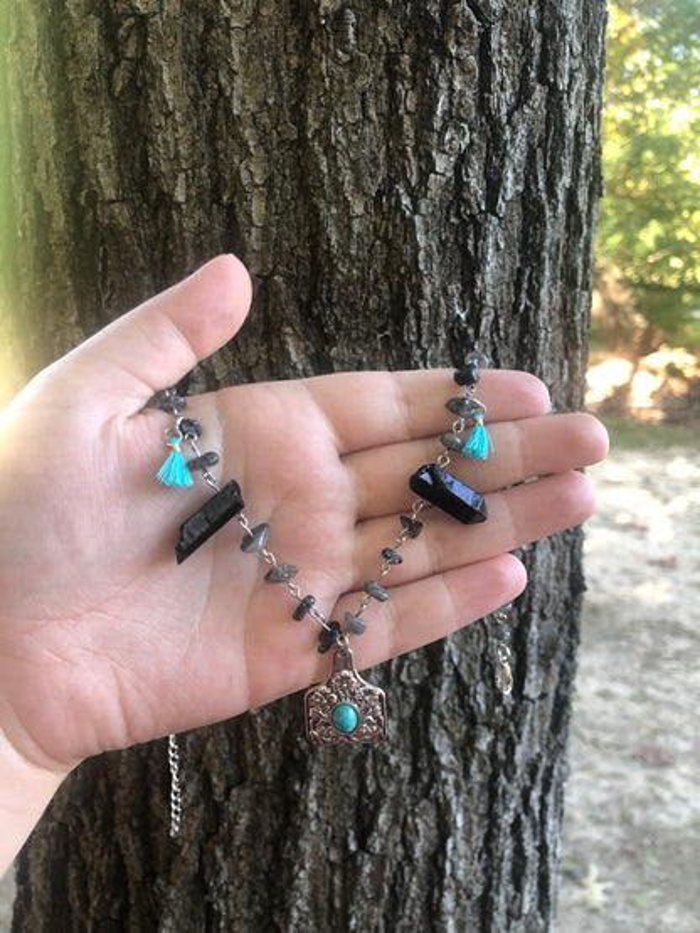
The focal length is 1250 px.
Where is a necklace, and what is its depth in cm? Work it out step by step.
Pixel: (344, 683)
Opposite edges: (175, 834), (471, 353)
Size in the image = √((471 - 175)² + (834 - 353)²) = 565 px
Real size ≈ 16.8 cm
Distance = focal length × real size / size in the image = 1250 × 16.8 / 565 = 37.2 cm
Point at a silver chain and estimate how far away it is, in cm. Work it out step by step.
Pixel: (174, 785)
Opposite edges: (174, 735), (175, 836)
Size in the image = √((175 - 174)² + (836 - 735)²) = 101 px
Real size ≈ 3.3 cm
Distance = focal length × real size / size in the image = 1250 × 3.3 / 101 = 40.8 cm
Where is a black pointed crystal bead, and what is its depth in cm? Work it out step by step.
Pixel: (209, 520)
Opposite edges: (175, 555), (239, 486)
Size in the image = √((239 - 175)² + (555 - 486)²) = 94 px
Real size ≈ 2.7 cm
Distance = focal length × real size / size in the image = 1250 × 2.7 / 94 = 35.9 cm
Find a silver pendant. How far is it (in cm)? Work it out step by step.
Pixel: (345, 706)
Opposite edges: (337, 648), (352, 743)
Size in the image = √((352 - 337)² + (743 - 648)²) = 96 px
Real size ≈ 3.0 cm
Distance = focal length × real size / size in the image = 1250 × 3.0 / 96 = 39.1 cm
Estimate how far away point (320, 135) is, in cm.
36.4
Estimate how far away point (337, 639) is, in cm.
37.4
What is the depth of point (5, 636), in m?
0.352
